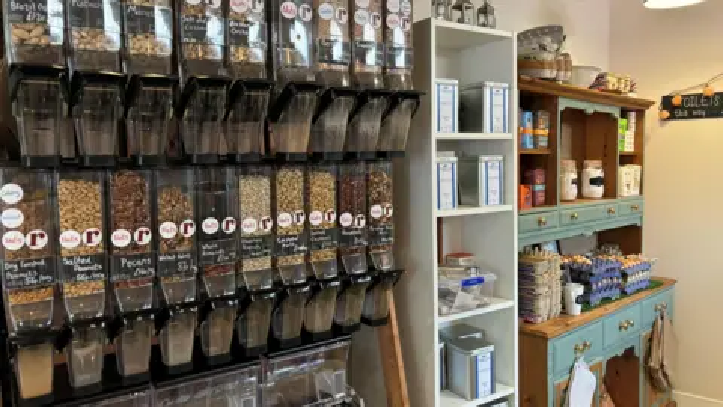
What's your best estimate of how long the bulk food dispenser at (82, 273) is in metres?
0.64
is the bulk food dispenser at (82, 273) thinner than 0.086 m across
no
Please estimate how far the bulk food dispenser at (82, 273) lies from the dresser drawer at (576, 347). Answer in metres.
2.47
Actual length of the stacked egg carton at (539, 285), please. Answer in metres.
0.36
